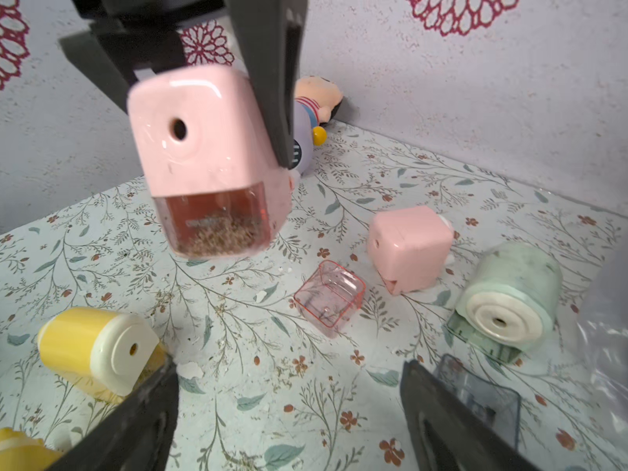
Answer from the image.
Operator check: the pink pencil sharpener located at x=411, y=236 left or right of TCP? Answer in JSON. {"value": "right"}
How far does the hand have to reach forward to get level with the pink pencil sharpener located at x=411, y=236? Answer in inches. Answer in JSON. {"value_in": 6.3}
